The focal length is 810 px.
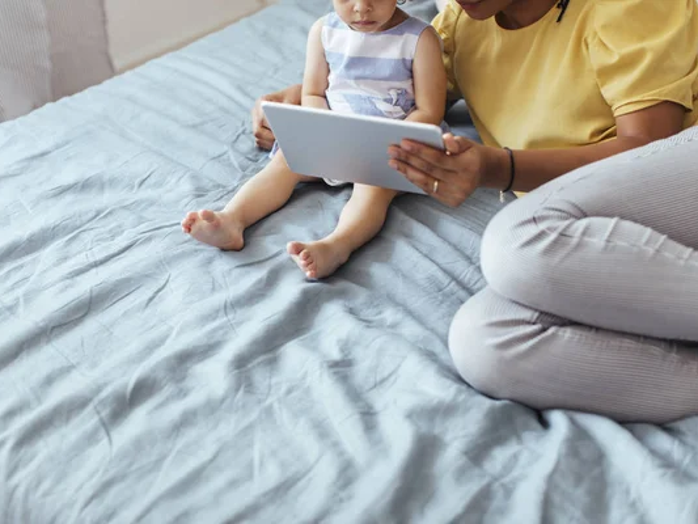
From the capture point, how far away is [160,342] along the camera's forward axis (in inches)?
37.7

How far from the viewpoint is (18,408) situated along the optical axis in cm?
88

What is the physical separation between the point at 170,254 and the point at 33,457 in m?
0.35

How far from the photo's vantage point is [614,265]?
0.84 meters

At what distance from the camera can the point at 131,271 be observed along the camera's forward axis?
107cm

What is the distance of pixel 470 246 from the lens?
3.63ft

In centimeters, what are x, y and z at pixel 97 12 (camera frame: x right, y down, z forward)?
(-75, -75, 240)

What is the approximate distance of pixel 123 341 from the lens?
3.17 feet

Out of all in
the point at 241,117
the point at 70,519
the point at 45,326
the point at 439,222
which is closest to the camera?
the point at 70,519

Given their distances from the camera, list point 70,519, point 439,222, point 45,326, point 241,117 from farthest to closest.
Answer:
point 241,117
point 439,222
point 45,326
point 70,519

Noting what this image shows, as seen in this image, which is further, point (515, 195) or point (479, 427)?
point (515, 195)

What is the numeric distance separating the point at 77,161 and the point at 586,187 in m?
0.84

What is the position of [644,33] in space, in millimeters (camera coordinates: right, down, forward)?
(370, -286, 1019)

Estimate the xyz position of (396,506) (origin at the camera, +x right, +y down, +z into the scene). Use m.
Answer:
(0.04, 0.22, 0.74)

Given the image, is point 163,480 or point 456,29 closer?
point 163,480

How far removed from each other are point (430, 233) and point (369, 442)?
40cm

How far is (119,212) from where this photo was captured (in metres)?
1.20

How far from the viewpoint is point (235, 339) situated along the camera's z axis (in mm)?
956

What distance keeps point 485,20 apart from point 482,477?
0.72 m

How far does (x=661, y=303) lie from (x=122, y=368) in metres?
0.59

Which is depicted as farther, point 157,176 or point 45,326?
point 157,176

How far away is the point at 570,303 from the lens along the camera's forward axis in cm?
85

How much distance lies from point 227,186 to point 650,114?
0.63 metres
